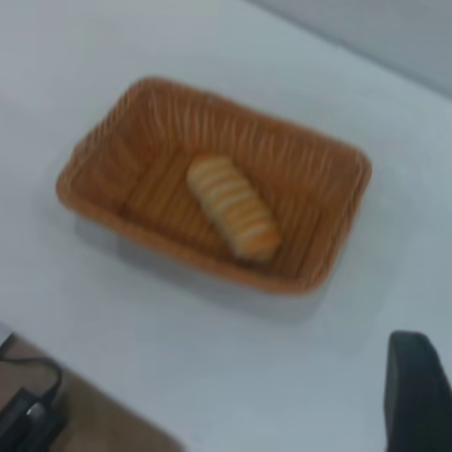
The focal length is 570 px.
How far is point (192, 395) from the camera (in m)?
0.573
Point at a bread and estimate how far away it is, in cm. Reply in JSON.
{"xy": [233, 208], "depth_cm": 61.5}
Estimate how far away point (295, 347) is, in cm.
60.2
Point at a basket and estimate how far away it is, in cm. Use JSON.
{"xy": [349, 221], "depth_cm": 58.0}
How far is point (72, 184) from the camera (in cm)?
58.4
